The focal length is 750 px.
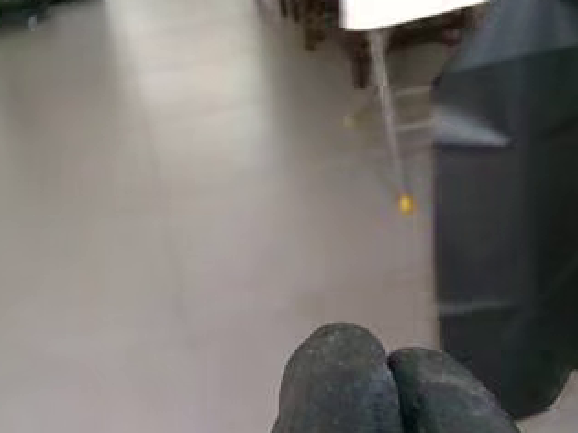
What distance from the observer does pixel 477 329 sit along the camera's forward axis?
31.74 inches

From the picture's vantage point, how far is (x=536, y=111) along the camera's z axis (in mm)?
669

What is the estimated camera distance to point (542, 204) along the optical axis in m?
0.733

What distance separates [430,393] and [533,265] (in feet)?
2.387

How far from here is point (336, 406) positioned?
7.3 centimetres

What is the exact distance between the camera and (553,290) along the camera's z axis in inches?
31.50

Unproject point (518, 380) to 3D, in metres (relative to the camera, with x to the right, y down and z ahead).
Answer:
(0.264, 0.189, 0.845)

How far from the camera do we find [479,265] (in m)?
0.763

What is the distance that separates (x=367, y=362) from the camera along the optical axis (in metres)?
0.081

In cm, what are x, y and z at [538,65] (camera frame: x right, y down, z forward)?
(21.3, -12.8, 64.1)

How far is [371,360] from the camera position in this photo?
8.2cm

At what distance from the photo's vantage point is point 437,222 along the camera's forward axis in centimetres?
75.1

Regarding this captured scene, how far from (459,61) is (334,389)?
0.619 metres

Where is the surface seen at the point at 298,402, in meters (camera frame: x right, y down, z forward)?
(0.001, 0.019, 0.078)
